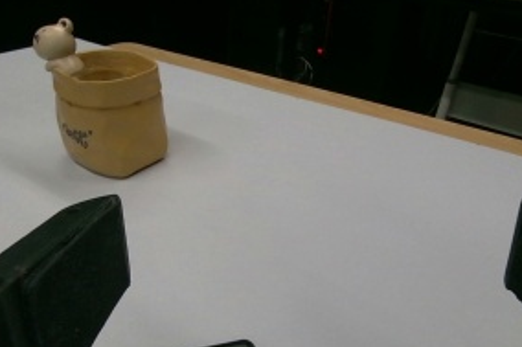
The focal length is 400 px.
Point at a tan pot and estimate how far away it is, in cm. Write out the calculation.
Pixel: (109, 98)
Endpoints: (57, 120), (163, 107)
Span in the image = sqrt((163 - 57)^2 + (120 - 107)^2) = 107 px
Actual span ≈ 7.7 cm
Distance = focal length * actual span / span in the image = 400 * 7.7 / 107 = 28.8 cm
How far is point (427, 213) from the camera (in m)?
0.29
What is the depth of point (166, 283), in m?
0.22
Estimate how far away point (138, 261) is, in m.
0.23
